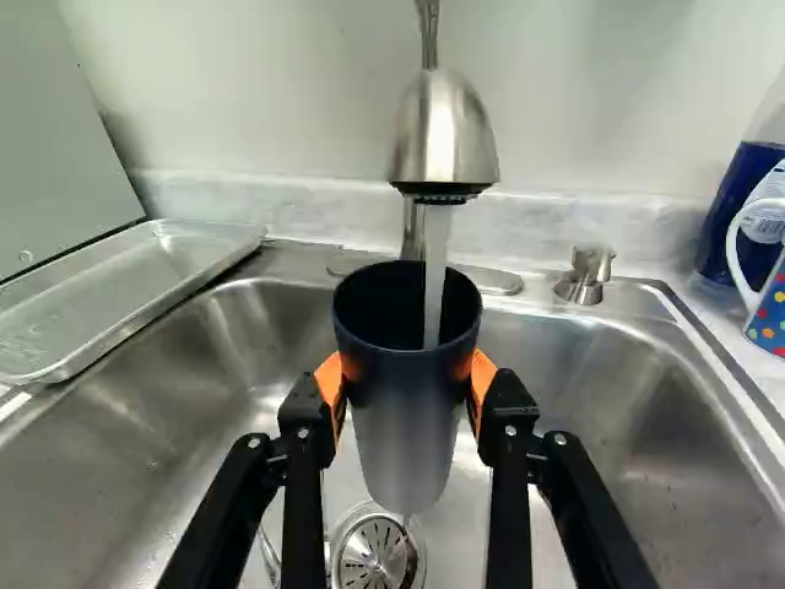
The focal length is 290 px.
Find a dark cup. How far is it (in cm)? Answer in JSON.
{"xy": [407, 389], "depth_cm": 11.6}
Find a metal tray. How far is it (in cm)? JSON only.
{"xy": [77, 306], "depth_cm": 34.9}
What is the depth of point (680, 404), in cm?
26.1
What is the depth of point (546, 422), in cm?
38.5
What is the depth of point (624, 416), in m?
0.319
